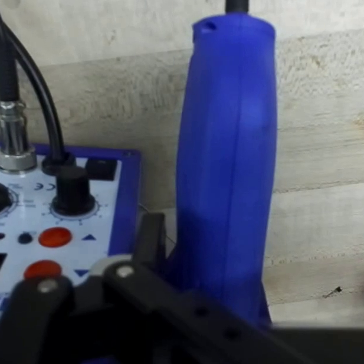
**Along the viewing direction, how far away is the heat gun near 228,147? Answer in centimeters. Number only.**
14.9

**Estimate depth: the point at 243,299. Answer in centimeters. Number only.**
16.8

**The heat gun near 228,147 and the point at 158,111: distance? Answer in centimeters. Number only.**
9.9

